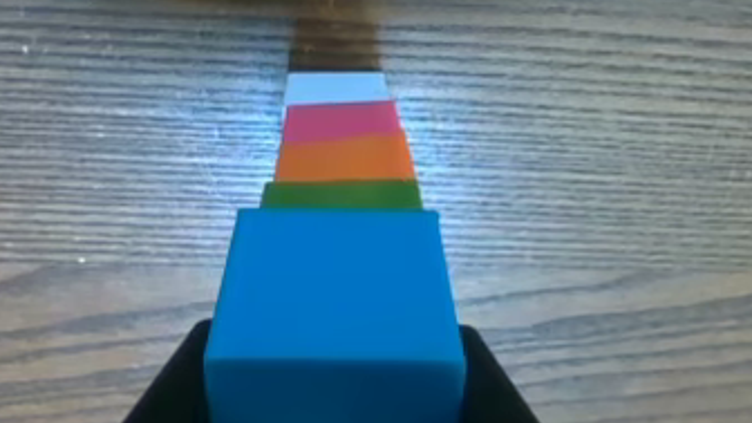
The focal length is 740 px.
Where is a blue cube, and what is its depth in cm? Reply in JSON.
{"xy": [336, 368], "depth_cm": 7.9}
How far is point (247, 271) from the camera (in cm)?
9.1
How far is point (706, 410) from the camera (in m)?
0.244
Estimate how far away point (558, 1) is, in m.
0.191
